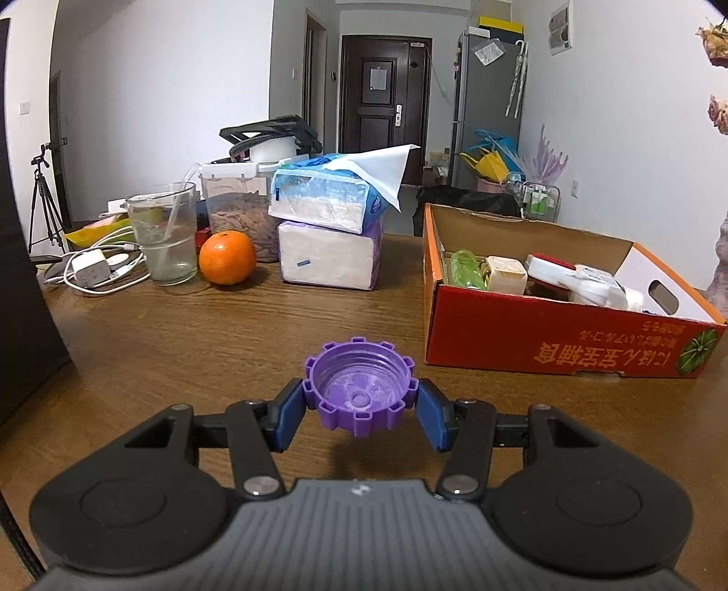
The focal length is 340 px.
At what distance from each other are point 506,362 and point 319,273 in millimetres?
204

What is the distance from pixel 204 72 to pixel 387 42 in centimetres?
265.1

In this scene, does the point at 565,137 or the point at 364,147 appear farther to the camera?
the point at 364,147

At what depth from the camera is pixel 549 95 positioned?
1729 mm

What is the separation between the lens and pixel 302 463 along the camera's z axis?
0.180 metres

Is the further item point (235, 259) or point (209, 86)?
point (209, 86)

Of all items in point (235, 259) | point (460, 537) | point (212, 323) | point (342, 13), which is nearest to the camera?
point (460, 537)

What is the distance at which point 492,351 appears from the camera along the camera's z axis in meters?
0.243

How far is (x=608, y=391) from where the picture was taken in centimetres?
22.7

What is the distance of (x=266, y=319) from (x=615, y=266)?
48.3cm

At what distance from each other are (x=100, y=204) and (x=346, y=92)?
3358 millimetres

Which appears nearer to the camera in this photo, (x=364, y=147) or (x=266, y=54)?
(x=266, y=54)

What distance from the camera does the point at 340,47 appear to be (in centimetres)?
357.0

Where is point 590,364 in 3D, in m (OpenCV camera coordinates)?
(0.191, 0.052, 0.236)

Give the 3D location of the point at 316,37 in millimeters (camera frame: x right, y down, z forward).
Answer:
(-529, -3033, 2997)

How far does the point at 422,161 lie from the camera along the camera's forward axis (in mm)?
4229

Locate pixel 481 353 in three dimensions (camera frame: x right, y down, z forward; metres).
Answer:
(0.089, 0.038, 0.245)

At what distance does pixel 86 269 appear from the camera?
1.070ft

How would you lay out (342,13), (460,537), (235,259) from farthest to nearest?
(342,13)
(235,259)
(460,537)

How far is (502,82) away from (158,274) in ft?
9.679

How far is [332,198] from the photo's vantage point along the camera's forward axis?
312mm

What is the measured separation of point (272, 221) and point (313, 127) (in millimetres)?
3630

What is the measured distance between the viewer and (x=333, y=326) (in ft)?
0.982
